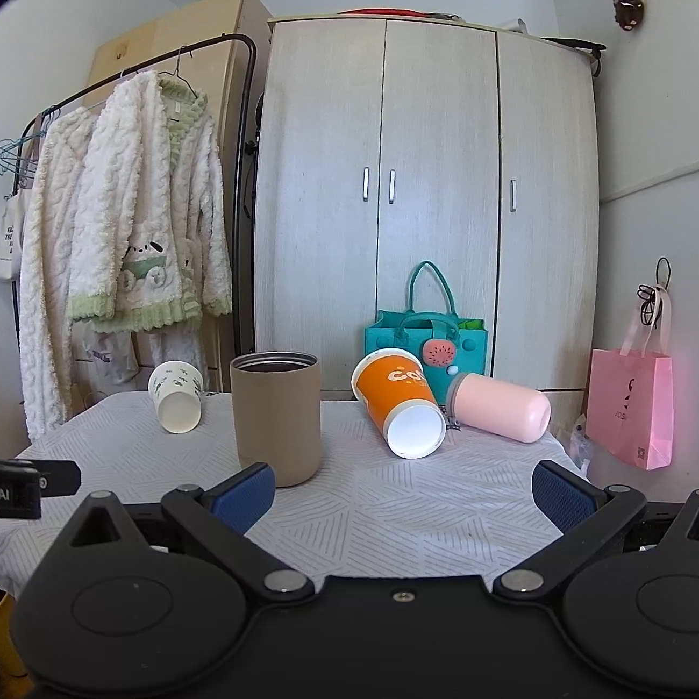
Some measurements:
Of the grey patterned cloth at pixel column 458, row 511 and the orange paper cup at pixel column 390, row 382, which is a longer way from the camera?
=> the orange paper cup
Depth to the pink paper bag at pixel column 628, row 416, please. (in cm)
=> 87.5 centimeters
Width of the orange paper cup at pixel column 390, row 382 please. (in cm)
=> 6.7 centimeters
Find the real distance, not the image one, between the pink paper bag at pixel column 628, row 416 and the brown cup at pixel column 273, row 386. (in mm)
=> 882 millimeters
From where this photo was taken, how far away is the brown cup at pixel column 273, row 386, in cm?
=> 29.1 centimeters
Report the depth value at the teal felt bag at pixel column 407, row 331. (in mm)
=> 947 millimeters
